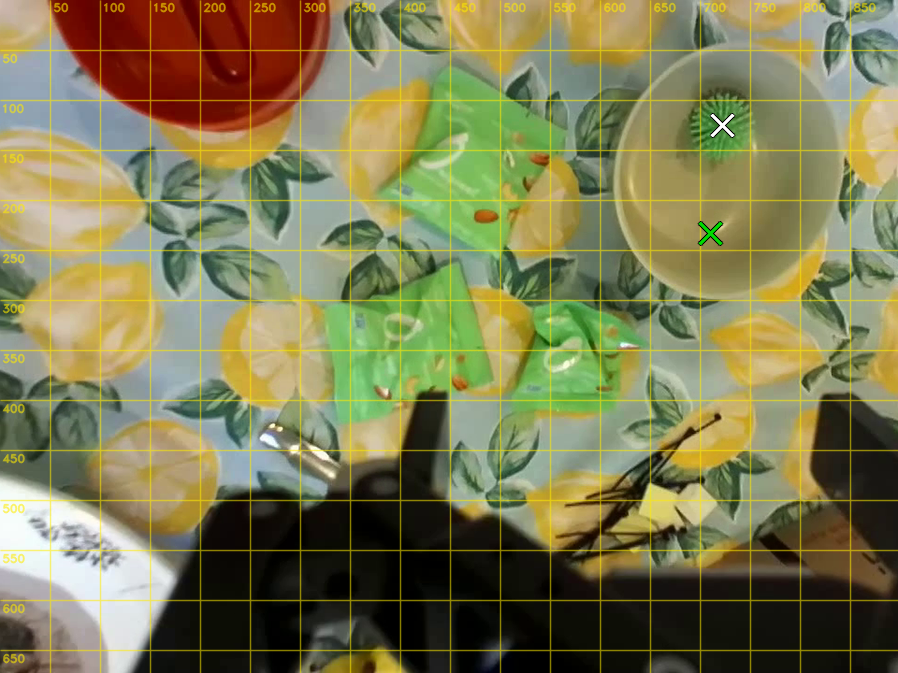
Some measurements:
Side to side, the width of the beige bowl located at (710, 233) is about 136 millimetres.
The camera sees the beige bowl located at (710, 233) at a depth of 465 millimetres.
